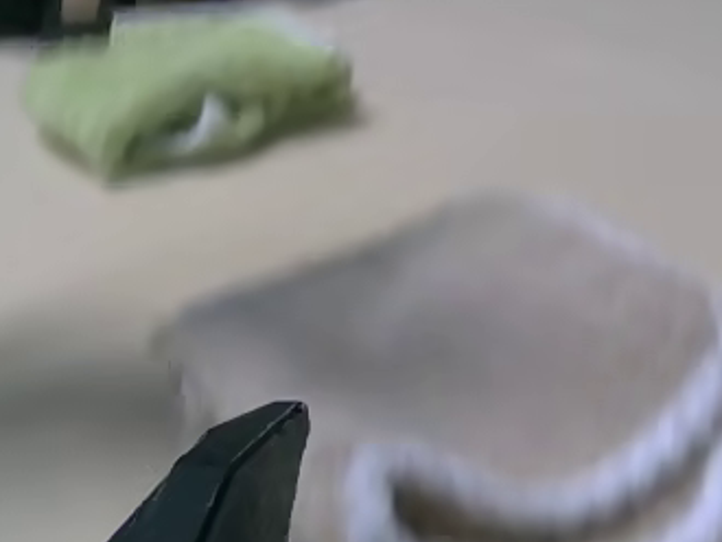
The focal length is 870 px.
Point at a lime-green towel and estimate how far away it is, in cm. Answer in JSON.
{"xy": [171, 92], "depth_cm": 44.0}
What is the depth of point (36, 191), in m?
0.449
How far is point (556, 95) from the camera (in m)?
0.558
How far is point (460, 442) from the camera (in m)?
0.215
